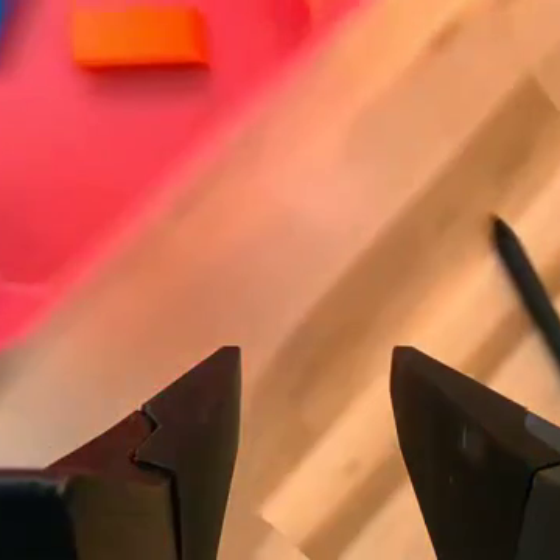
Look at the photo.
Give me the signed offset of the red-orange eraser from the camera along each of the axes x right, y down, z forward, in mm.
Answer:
(-50, -90, 182)
